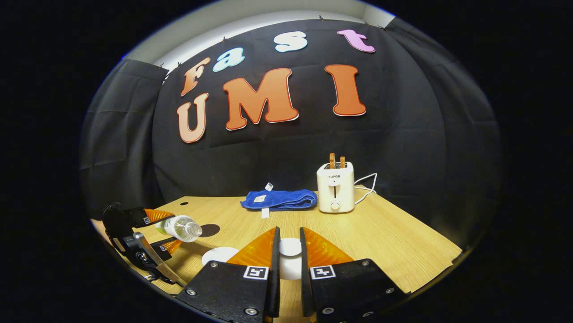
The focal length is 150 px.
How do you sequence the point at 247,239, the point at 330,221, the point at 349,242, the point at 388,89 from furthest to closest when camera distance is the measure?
the point at 388,89 > the point at 330,221 > the point at 247,239 > the point at 349,242

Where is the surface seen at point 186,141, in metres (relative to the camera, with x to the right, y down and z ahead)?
(-0.597, -0.164, 0.689)

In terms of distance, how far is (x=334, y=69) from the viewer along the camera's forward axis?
0.482m

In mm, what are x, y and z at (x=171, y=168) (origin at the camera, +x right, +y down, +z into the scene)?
(-791, 27, 745)

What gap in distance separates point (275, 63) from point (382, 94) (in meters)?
0.539

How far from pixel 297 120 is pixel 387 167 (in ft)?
1.537

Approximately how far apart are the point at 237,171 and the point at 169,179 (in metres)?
0.598

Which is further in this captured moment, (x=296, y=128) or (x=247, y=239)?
(x=296, y=128)

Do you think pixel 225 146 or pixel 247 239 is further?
pixel 225 146

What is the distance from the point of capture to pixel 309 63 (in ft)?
1.656

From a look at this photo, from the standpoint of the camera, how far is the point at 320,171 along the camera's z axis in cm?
43.3

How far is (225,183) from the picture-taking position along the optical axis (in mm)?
705

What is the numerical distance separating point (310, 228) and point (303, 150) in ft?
1.199

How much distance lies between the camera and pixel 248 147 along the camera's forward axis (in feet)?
2.118

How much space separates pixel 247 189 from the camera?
70.0cm

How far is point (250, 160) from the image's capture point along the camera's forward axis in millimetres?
658

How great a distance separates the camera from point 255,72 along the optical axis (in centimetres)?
56.5

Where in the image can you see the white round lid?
(290, 247)
